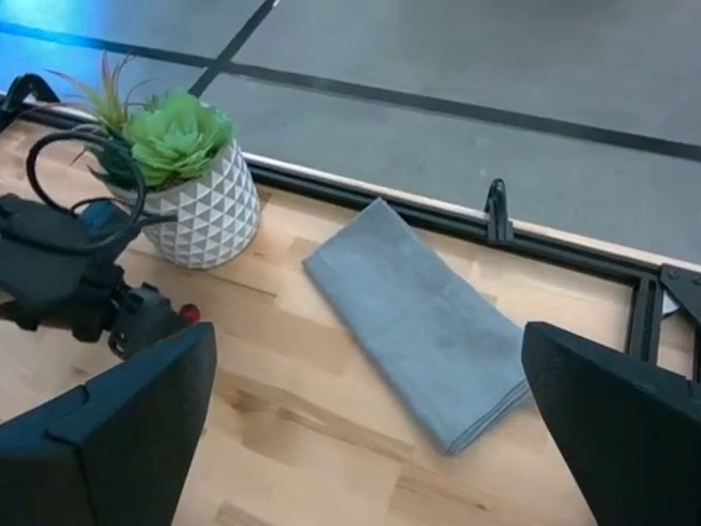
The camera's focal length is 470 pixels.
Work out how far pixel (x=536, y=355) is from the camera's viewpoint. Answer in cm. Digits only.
10.4

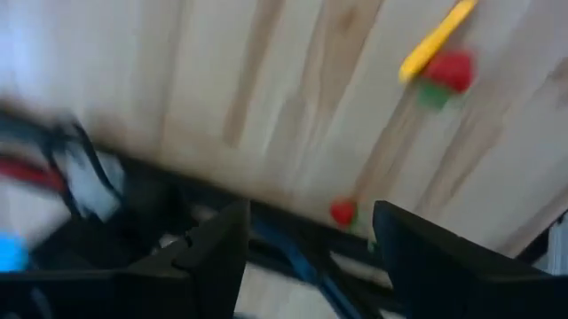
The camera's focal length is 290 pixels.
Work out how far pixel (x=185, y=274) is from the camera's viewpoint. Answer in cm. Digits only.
5.6

